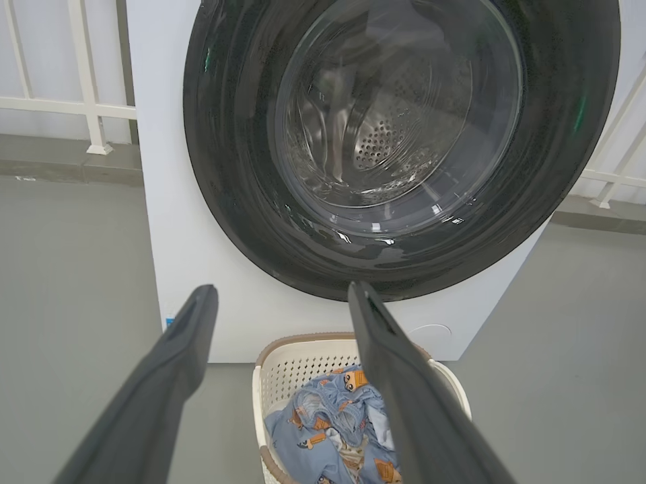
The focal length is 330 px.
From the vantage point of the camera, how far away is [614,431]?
0.659m

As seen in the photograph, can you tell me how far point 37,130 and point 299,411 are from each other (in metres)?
1.302

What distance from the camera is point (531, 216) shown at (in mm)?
455

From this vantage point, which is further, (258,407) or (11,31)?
(11,31)

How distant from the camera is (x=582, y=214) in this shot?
149.6cm

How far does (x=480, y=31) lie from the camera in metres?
0.358

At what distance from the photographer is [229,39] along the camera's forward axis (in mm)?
291

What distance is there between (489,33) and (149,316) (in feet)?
2.322

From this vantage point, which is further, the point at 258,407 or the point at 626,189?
the point at 626,189

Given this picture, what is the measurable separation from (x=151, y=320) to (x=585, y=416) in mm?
871

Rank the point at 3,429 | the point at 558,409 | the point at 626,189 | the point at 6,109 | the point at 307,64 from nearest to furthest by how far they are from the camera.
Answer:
1. the point at 307,64
2. the point at 3,429
3. the point at 558,409
4. the point at 6,109
5. the point at 626,189

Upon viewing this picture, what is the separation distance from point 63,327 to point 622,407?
3.713 ft

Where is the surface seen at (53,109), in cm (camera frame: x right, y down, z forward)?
(-86.8, -42.7, 96.9)

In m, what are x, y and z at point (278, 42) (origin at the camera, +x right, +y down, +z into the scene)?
(-0.044, -0.195, 0.316)

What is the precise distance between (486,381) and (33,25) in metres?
1.476

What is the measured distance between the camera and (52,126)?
1072mm

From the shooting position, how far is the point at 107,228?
2.812 ft

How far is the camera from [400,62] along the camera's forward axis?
1.271ft

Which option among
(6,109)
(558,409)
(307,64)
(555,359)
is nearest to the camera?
(307,64)

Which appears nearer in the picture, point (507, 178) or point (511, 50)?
point (511, 50)

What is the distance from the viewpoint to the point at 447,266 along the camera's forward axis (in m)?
0.483

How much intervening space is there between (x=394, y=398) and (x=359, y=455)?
1.584ft

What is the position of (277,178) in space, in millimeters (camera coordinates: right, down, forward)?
(-56, -76, 401)
